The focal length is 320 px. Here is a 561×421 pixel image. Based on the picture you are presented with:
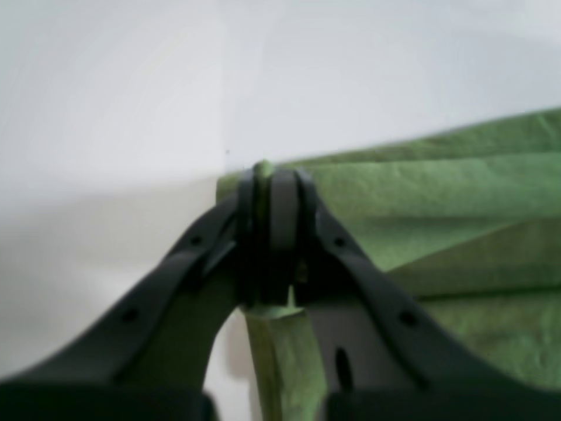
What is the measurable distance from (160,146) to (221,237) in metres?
0.147

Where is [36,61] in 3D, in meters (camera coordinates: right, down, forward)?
(-0.181, -0.111, 0.228)

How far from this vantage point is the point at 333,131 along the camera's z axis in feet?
0.650

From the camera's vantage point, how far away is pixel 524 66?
18.8 cm

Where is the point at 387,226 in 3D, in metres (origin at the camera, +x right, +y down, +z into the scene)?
(0.058, 0.009, 0.176)

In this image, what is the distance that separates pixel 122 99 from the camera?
218 mm

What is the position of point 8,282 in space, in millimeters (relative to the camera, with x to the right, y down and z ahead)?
(-196, 52, 219)

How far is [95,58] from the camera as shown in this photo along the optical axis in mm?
224

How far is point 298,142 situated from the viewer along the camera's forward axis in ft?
0.658

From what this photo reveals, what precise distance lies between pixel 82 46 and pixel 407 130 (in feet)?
0.767

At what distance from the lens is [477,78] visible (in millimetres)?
190

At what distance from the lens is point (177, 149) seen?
8.29 inches

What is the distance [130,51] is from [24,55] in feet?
0.279

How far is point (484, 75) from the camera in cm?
19.0

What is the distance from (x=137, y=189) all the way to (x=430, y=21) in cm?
21.5

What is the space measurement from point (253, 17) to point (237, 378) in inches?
9.07

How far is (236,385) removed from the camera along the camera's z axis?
187 mm

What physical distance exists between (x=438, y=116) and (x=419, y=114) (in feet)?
0.034
